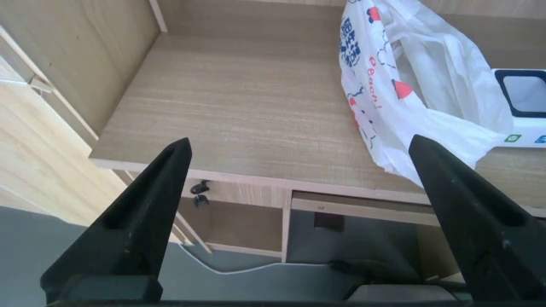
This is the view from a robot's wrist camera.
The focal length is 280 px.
The spot at pixel (x=26, y=189) is how far from the camera in inches? Roughly is fine. -> ~29 inches.
Is the spot at pixel (x=201, y=48) at less than 40 inches from the camera? -> Yes.
The spot at pixel (x=95, y=73) is how far from the camera in inches? Roughly is fine. -> ~18 inches.
What's the camera depth reading for the spot at pixel (x=358, y=31) in inches? Roughly is fine. -> ~17 inches.
What distance separates the spot at pixel (x=380, y=240) from the camera in inches? Roughly is fine. -> ~42 inches.
Is it the case that the spot at pixel (x=63, y=280) lies farther from the camera than the spot at pixel (x=257, y=234)? -> No.
